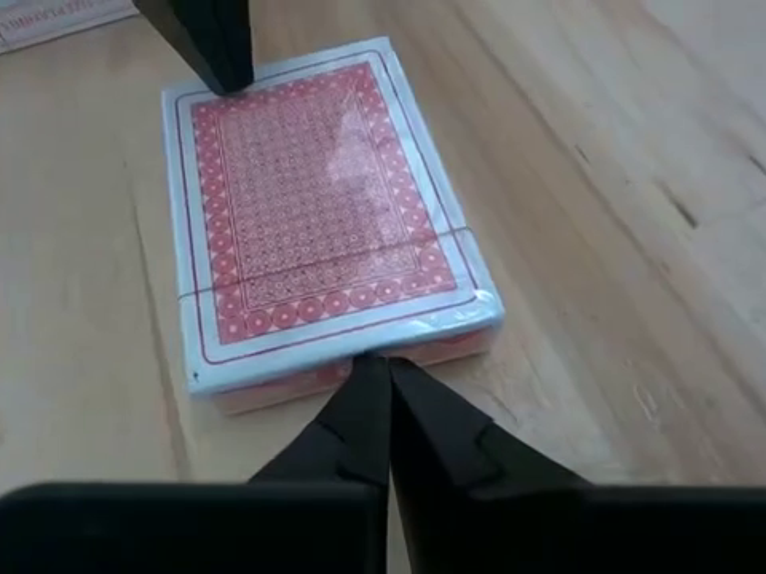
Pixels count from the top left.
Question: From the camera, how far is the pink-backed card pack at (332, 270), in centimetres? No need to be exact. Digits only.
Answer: 11

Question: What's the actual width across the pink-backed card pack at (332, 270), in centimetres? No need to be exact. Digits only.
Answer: 6

